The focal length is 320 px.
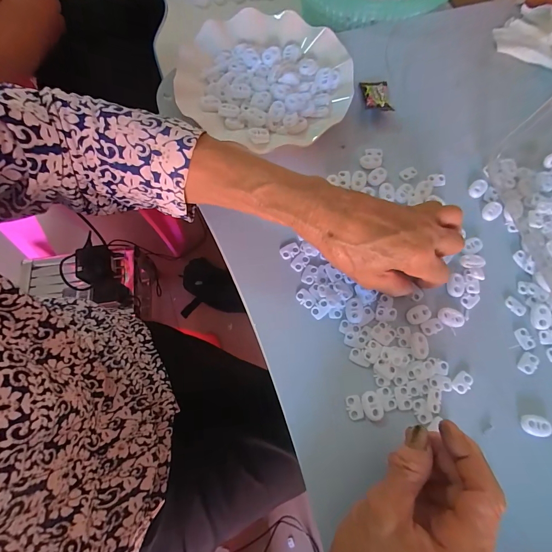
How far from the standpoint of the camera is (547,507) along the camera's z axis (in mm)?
238

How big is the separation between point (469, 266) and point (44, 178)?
14.04 inches

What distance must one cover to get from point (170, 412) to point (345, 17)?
0.536 m

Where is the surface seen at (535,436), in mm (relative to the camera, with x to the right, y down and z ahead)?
(205, 127, 250)

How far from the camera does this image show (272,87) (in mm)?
328

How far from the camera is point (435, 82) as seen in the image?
1.199 feet

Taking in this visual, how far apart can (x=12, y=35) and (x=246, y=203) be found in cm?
52.1

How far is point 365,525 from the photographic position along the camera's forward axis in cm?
18.5

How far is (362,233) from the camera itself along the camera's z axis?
0.223 meters

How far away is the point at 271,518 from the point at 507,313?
77.1 centimetres

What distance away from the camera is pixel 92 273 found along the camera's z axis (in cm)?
80.0

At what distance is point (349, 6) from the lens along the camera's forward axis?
0.392 m

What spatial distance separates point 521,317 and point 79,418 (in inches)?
15.56

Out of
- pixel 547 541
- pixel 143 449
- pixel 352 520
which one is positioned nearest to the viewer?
pixel 352 520

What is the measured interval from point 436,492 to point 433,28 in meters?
0.498

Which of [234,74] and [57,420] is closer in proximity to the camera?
[57,420]

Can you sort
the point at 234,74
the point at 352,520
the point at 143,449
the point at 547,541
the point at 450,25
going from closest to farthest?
the point at 352,520 < the point at 547,541 < the point at 143,449 < the point at 234,74 < the point at 450,25

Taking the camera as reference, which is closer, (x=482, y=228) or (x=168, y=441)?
(x=482, y=228)

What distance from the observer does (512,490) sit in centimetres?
24.0

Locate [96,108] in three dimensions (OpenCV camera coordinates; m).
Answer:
(-0.132, -0.124, 0.233)

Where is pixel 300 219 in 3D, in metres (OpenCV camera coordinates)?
(0.018, -0.041, 0.229)

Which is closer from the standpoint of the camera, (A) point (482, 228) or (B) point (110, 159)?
(B) point (110, 159)

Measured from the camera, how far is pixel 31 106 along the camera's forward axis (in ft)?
0.714
